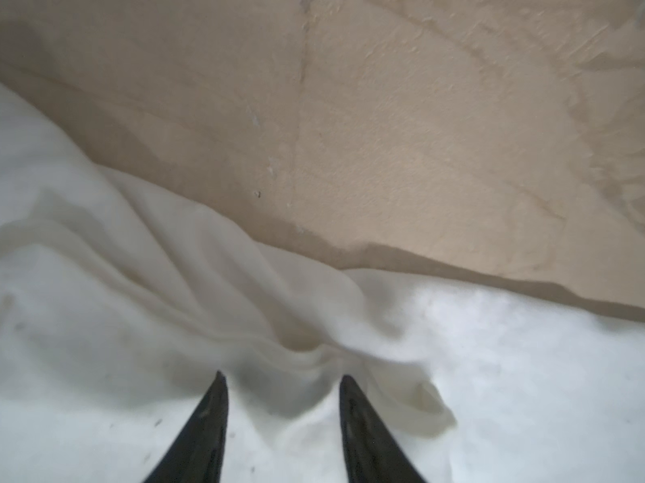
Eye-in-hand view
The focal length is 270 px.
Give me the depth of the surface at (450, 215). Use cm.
13.0 centimetres
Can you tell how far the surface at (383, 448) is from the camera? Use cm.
6.9 centimetres
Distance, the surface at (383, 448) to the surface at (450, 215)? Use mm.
93 millimetres
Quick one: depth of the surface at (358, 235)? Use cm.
11.8 centimetres
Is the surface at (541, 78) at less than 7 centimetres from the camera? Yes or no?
no
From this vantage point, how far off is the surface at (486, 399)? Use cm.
13.8 centimetres
